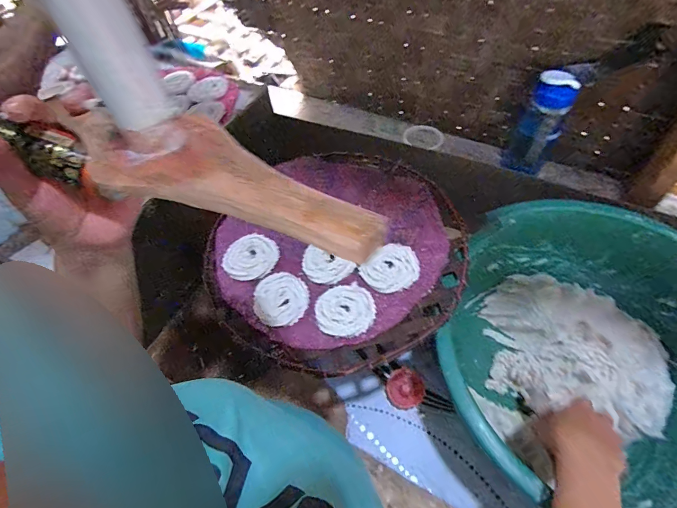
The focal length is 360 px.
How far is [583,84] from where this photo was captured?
609mm

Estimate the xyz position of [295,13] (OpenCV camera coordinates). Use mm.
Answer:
(-101, -559, 835)

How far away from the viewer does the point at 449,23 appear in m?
0.668

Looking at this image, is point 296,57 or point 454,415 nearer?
point 454,415

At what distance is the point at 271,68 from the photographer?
1091mm

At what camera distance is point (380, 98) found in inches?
34.48

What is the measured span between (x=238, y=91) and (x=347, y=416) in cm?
67.1

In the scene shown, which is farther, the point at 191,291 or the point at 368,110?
the point at 368,110

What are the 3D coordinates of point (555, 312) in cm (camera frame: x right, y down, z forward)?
(36.8, 9.9, 60.9)

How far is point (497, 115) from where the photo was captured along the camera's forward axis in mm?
745

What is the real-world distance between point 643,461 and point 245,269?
0.642 meters

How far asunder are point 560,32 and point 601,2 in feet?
0.205

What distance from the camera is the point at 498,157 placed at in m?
0.790

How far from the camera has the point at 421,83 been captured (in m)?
0.795

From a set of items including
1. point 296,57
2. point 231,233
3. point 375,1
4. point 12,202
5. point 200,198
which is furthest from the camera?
point 296,57

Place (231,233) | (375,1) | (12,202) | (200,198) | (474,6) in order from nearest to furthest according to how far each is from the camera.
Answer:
(200,198) → (12,202) → (231,233) → (474,6) → (375,1)

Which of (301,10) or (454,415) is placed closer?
(454,415)

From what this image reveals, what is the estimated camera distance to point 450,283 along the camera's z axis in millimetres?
486

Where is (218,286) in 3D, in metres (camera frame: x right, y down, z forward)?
(-0.169, 0.047, 0.507)

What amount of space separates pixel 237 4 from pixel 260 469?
0.999 meters

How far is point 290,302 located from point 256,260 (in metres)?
0.088

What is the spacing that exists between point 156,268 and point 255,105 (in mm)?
414

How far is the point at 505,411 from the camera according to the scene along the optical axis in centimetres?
56.6
